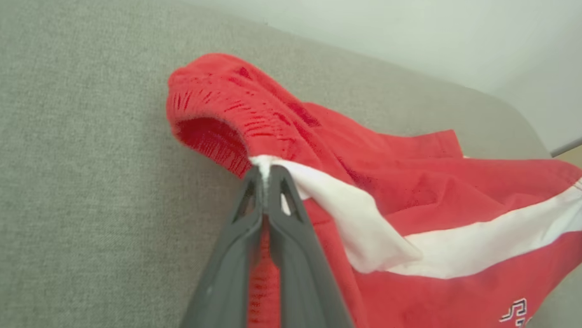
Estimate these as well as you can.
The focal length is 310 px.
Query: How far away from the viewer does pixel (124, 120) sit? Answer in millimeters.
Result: Around 183mm.
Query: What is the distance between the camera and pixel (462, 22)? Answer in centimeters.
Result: That's 55.6cm.
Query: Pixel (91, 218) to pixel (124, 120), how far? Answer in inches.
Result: That's roughly 2.6in.
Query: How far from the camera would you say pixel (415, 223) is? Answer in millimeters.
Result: I'd estimate 207mm.
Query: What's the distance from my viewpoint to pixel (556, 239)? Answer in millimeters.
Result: Looks like 225mm.
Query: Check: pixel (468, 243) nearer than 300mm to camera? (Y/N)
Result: Y
